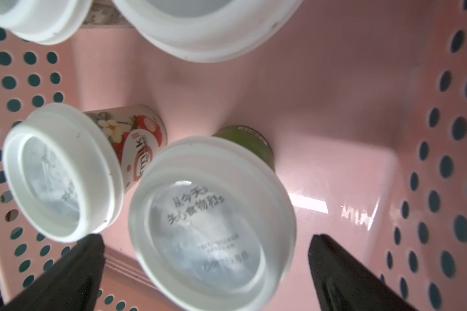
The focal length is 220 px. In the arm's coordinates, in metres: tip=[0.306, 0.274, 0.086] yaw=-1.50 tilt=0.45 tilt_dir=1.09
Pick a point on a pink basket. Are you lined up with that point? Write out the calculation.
Pink basket: pixel (372, 92)
Spot straight below the gripper: (203, 248)
Error right in the picture ≈ 0.068 m
Error up in the picture ≈ 0.059 m
Picture right, in the arm's axes = (cos(yaw), sin(yaw)) = (cos(-1.50), sin(-1.50)) = (0.071, -0.997)
Picture up, in the arm's axes = (-sin(yaw), cos(yaw)) = (0.997, 0.071)
Move = error right * picture right + error up * picture up = 0.068 * (0.071, -0.997) + 0.059 * (0.997, 0.071) = (0.064, -0.064) m
Goal = tip + move = (0.306, 0.274) + (0.064, -0.064) = (0.370, 0.210) m
Length of the move = sqrt(0.064^2 + (-0.064)^2) = 0.091 m
Lined up (within 0.02 m)? 0.091 >= 0.02, so no
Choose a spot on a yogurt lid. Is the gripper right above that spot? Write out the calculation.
Yogurt lid: pixel (211, 218)
Spot straight below the gripper: (203, 248)
Error right in the picture ≈ 0.005 m
Error up in the picture ≈ 0.017 m
Picture right, in the arm's axes = (cos(yaw), sin(yaw)) = (cos(-1.50), sin(-1.50)) = (0.071, -0.997)
Picture up, in the arm's axes = (-sin(yaw), cos(yaw)) = (0.997, 0.071)
Move = error right * picture right + error up * picture up = 0.005 * (0.071, -0.997) + 0.017 * (0.997, 0.071) = (0.017, -0.004) m
Goal = tip + move = (0.306, 0.274) + (0.017, -0.004) = (0.323, 0.270) m
Length of the move = sqrt(0.017^2 + (-0.004)^2) = 0.017 m
Lined up (within 0.02 m)? 0.017 < 0.02, so yes
